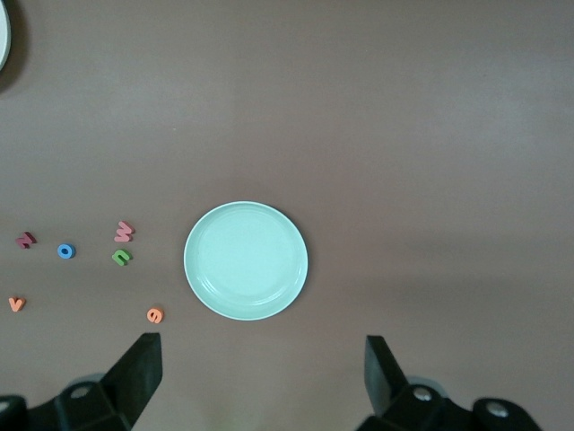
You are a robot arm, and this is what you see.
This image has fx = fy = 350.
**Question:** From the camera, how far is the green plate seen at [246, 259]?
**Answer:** Looks like 0.576 m.

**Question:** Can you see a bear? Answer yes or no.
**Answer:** no

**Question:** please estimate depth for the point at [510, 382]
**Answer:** I'd say 0.603 m.

